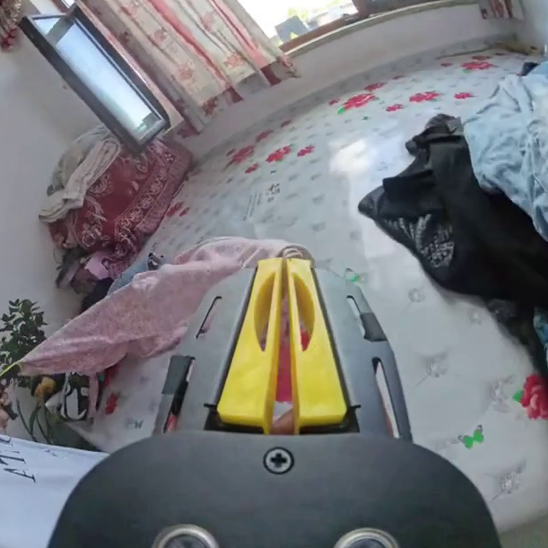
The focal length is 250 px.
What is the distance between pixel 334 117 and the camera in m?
1.13

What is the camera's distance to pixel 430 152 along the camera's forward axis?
0.57 m

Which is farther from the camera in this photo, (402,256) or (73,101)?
(73,101)

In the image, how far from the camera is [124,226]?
1.31 metres

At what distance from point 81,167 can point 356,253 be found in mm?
1612

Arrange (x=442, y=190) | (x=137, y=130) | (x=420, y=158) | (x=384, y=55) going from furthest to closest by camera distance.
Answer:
(x=137, y=130), (x=384, y=55), (x=420, y=158), (x=442, y=190)

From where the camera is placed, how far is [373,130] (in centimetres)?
87.2

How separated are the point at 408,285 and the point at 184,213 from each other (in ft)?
4.06

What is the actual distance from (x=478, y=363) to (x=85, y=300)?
5.821ft

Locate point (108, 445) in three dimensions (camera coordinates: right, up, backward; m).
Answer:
(-0.528, -0.556, -0.593)

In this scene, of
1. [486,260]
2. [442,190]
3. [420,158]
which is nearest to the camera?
[486,260]

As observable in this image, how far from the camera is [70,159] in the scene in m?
1.25

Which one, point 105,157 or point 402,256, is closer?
point 402,256

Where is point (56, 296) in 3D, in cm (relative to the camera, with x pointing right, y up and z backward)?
(-142.7, -15.9, -128.0)

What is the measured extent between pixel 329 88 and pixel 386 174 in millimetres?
1135

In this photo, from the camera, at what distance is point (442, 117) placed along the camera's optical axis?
621 millimetres

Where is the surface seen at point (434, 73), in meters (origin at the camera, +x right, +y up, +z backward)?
(0.902, 1.106, -0.947)

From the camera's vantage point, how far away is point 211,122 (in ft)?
5.31

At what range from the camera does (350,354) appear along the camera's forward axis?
0.239ft

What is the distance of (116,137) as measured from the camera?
1.34 meters

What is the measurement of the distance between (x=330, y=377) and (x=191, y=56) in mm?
1971

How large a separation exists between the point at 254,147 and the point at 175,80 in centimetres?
81.1

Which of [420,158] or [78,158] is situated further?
[78,158]
